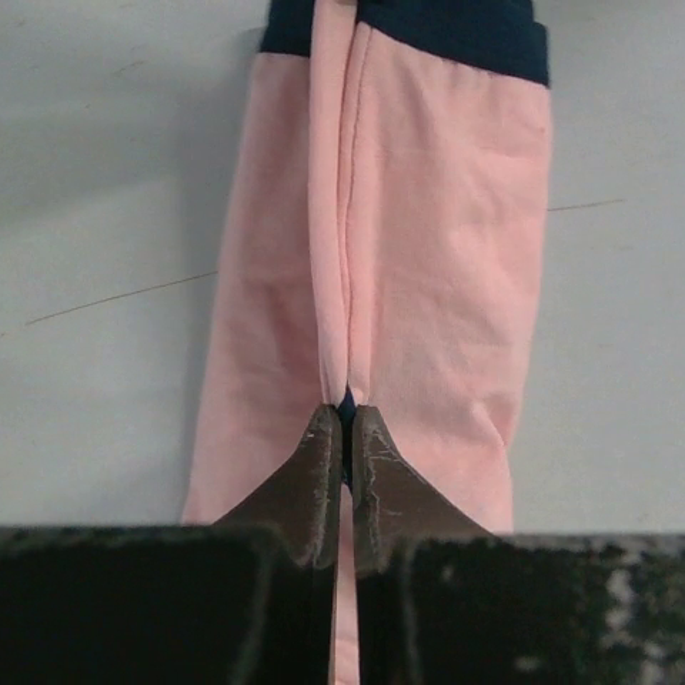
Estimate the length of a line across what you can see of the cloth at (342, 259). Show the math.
Real size ≈ 9.0 cm
Opposite edges: (222, 245), (538, 282)
Apparent size = √((538 − 222)² + (282 − 245)²) = 318 px
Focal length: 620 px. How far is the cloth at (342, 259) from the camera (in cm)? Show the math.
Distance = focal length × real size ÷ apparent size = 620 × 9.0 ÷ 318 = 17.5 cm
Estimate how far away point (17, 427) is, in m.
0.203
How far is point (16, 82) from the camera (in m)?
0.191
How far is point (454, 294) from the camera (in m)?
0.162
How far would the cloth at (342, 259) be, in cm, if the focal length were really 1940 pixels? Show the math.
Distance = focal length × real size ÷ apparent size = 1940 × 9.0 ÷ 318 = 54.9 cm
